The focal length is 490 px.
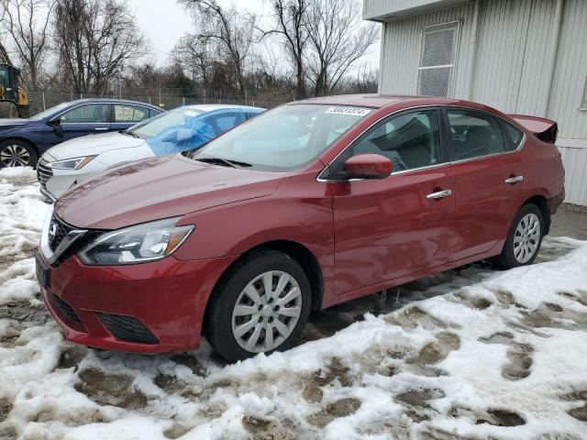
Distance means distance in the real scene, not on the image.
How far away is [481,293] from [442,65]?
266 inches

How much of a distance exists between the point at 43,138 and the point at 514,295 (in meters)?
8.38

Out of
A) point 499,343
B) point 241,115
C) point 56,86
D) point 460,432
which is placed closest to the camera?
point 460,432

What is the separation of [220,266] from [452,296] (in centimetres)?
216

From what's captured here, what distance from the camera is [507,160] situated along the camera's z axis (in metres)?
4.18

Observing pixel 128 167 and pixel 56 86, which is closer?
pixel 128 167

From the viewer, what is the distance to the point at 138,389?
2637 millimetres

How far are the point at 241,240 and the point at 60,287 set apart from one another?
99 centimetres

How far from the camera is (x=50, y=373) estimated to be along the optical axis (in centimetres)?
272

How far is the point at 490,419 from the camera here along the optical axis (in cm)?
246

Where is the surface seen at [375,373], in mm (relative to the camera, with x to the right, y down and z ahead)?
(474, 887, 2830)

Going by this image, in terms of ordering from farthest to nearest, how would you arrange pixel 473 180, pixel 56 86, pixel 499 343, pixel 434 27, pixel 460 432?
pixel 56 86 > pixel 434 27 > pixel 473 180 > pixel 499 343 > pixel 460 432

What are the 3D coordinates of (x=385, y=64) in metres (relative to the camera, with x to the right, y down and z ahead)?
(2.03, -3.42, 10.79)

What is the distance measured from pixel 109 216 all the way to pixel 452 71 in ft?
27.1

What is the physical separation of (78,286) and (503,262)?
3607 mm

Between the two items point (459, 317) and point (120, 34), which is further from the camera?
point (120, 34)

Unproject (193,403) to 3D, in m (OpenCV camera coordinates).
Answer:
(-0.51, 0.93, 2.49)

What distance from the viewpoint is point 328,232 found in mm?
2994

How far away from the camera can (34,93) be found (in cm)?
2691

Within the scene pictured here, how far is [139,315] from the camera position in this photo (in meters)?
2.48

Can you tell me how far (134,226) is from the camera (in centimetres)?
251

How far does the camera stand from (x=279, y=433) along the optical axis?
7.60 ft
